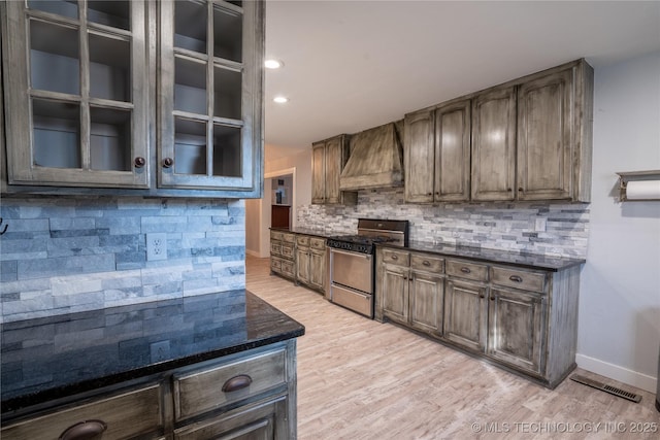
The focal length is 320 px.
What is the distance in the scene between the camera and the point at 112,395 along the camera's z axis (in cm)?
91

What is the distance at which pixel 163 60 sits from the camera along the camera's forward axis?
1199mm

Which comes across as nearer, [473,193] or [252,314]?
[252,314]

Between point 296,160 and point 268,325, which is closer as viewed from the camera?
point 268,325

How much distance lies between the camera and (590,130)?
8.36ft

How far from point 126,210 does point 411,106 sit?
304cm

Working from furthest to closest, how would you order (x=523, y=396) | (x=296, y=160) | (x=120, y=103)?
(x=296, y=160) → (x=523, y=396) → (x=120, y=103)

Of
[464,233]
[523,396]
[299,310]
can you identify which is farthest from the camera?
[299,310]

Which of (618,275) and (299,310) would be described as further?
(299,310)

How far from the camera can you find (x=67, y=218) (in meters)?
1.30

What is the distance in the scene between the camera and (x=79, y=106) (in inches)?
42.9

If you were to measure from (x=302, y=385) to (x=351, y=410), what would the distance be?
45 cm

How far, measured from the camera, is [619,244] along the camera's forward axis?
2.47 m

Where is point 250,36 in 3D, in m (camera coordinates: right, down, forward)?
(-0.35, -0.80, 1.37)

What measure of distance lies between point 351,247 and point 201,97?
2.92m

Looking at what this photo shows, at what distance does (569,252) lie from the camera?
8.96 ft

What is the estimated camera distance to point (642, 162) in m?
2.37

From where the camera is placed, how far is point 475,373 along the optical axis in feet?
8.64

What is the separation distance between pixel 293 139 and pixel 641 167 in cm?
427

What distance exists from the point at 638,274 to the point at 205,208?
3.11 meters

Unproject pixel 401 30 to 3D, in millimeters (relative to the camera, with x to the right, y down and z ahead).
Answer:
(457, -1210, 2020)

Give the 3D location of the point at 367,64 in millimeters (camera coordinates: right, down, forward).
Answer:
(298, -1232, 2506)

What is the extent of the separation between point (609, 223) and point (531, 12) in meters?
1.75
